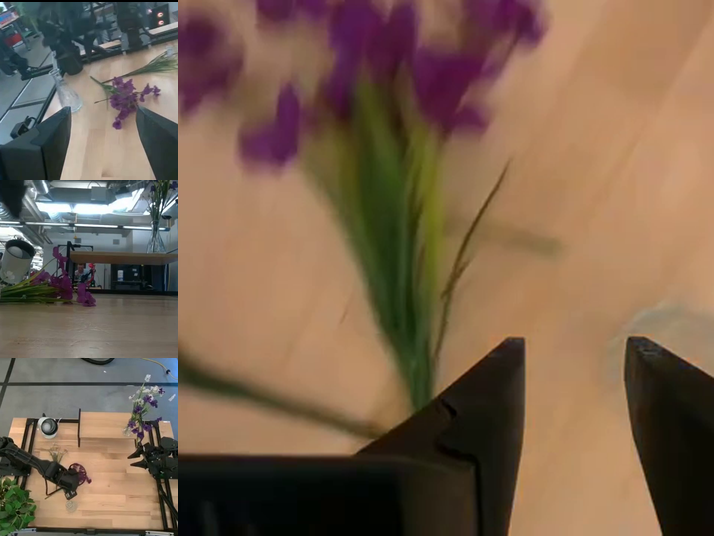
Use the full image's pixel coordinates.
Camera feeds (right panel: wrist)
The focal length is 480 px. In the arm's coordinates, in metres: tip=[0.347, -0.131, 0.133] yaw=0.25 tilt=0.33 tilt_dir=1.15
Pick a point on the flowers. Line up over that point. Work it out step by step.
Flowers: at (393, 166)
Going straight down, the gripper lands at: (482, 288)
Gap right in the image ≈ -0.042 m
Gap up in the image ≈ 0.058 m
Image right, in the arm's axes = (cos(yaw), sin(yaw)) = (cos(0.25), sin(0.25)) = (0.969, 0.247)
Image up, in the arm's axes = (-sin(yaw), cos(yaw)) = (-0.247, 0.969)
Move = gap right · image right + gap up · image up = -0.042 · (0.969, 0.247) + 0.058 · (-0.247, 0.969) = (-0.055, 0.046) m
Goal = tip + move = (0.347, -0.131) + (-0.055, 0.046) = (0.292, -0.085) m
Distance to move = √((-0.055)² + 0.046²) = 0.072 m
Lined up already (within 0.02 m)? 0.072 ≥ 0.02, so no
